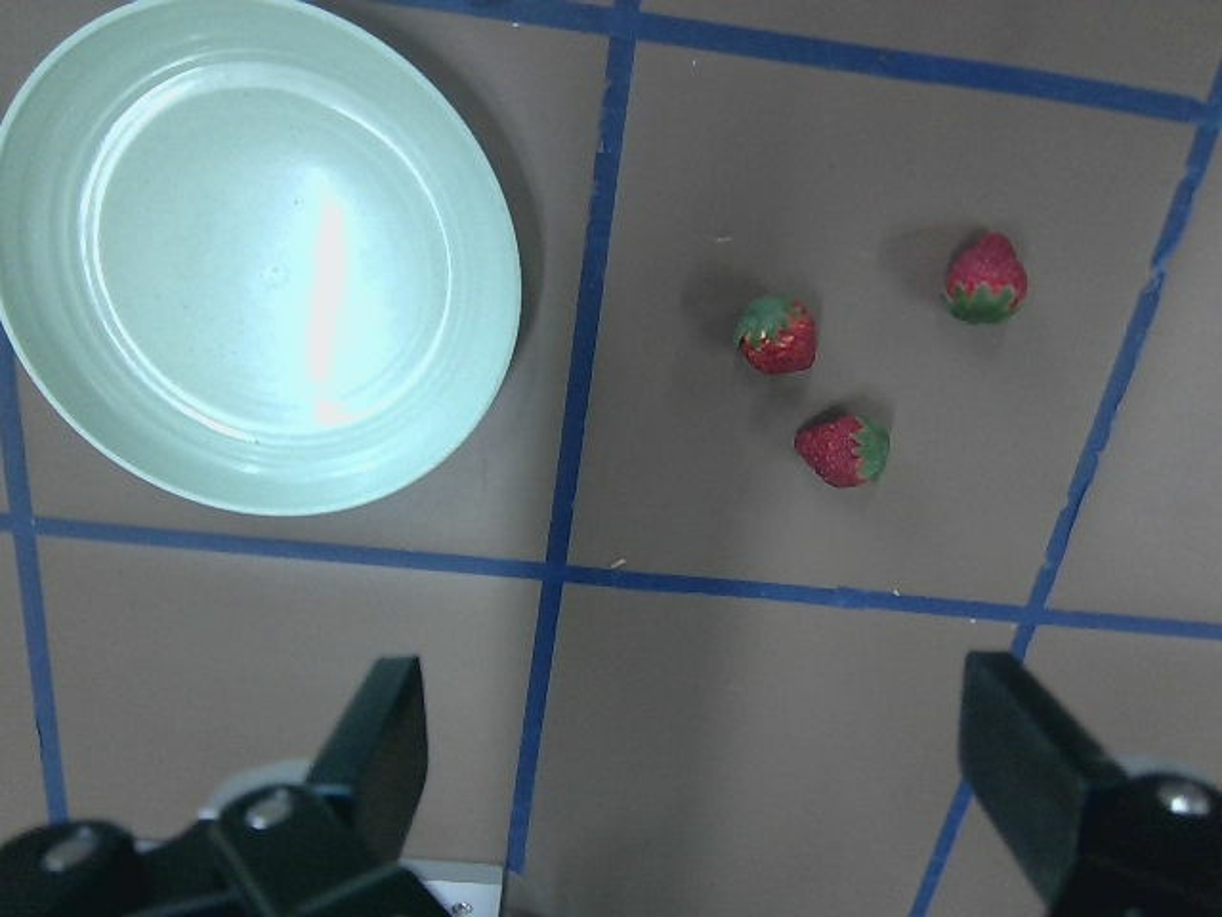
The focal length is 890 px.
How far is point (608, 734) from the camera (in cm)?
46.2
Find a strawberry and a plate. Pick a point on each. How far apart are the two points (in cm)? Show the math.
Strawberry: at (986, 277), depth ≈ 35.3 cm
Plate: at (260, 281), depth ≈ 35.7 cm
Offset in the image plane ≈ 28.8 cm
Depth offset = 35.7 - 35.3 = 0.4 cm
Straight-line distance = √(offset in the image plane² + depth offset²) = √(28.8² + 0.4²) = 28.8 cm
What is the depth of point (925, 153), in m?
0.36
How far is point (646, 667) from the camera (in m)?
0.45
